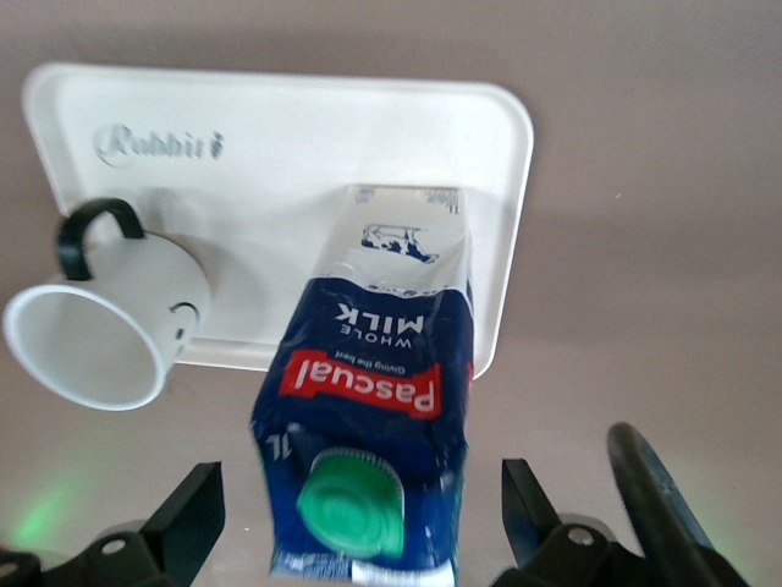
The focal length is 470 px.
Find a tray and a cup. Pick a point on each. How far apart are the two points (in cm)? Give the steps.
Tray: at (235, 165), depth ≈ 30.7 cm
Cup: at (102, 330), depth ≈ 32.6 cm
Offset across the image ≈ 14.7 cm
Depth offset = 32.6 - 30.7 = 1.9 cm
Straight-line distance = √(offset across the image² + depth offset²) = √(14.7² + 1.9²) = 14.8 cm
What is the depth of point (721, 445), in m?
0.401
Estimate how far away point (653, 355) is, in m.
0.359
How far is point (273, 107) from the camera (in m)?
0.284
